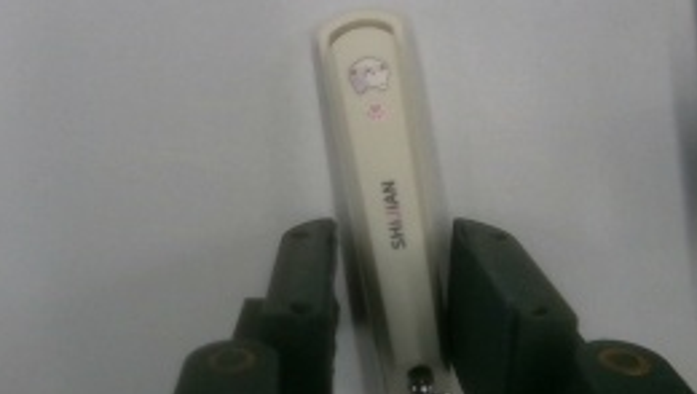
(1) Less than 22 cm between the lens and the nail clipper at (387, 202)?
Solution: yes
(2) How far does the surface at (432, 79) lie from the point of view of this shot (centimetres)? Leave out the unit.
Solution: 11.1
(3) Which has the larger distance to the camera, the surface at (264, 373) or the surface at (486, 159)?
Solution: surface at (486, 159)
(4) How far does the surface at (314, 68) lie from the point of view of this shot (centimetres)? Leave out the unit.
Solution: 11.1
